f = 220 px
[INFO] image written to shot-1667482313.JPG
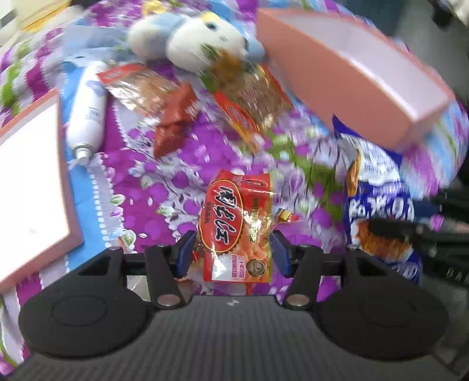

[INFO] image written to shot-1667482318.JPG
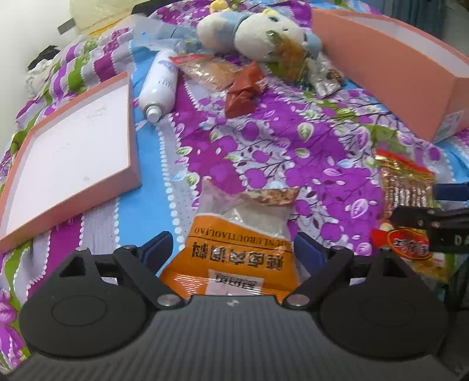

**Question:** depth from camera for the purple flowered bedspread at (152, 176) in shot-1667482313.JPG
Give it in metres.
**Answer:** About 0.247m from the camera.

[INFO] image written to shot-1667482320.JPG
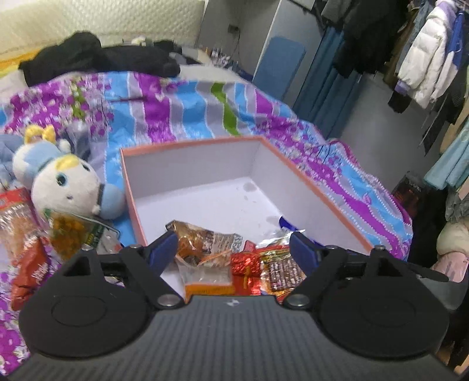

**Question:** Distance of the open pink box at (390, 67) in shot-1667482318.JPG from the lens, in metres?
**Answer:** Somewhere near 0.227m.

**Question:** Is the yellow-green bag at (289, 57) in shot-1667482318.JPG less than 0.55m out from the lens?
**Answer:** Yes.

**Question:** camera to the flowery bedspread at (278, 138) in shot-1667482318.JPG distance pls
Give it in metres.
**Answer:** Depth: 0.241m.

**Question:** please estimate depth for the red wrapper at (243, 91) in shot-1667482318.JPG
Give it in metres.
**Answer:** Approximately 0.289m.

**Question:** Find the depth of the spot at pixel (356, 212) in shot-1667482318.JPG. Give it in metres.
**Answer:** The depth is 0.179m.

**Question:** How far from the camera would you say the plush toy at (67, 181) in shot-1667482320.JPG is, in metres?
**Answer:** 0.264m.

